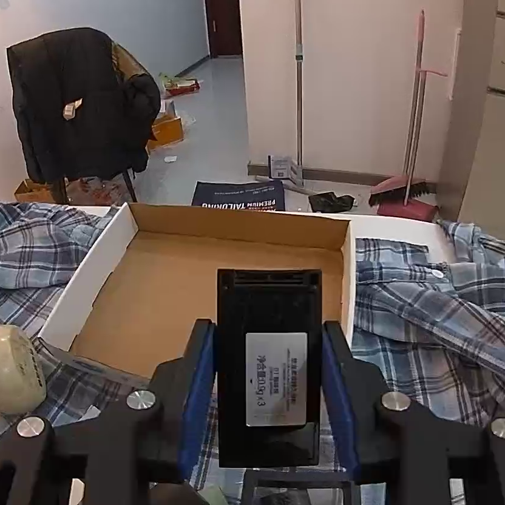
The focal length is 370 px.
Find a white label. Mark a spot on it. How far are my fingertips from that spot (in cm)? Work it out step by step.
Where the fingertips would meet: pixel (265, 337), depth ≈ 12.9 cm
White label: pixel (275, 355), depth ≈ 11.1 cm
Ahead = object depth - fingertip depth = 11.1 - 12.9 = -1.8 cm
Right of the fingertips ≈ 0.3 cm
Down from the fingertips ≈ 0.1 cm
Total distance = sqrt(ahead^2 + right^2 + down^2) = sqrt((-1.8)^2 + 0.3^2 + 0.1^2) = 1.8 cm
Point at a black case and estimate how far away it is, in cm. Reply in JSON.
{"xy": [255, 301], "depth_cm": 11.6}
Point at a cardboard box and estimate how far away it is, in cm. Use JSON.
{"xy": [127, 312], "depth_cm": 32.9}
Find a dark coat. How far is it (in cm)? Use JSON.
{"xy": [59, 68], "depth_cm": 121.9}
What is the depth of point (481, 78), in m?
0.998
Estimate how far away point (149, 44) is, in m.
2.896
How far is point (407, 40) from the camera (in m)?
1.314
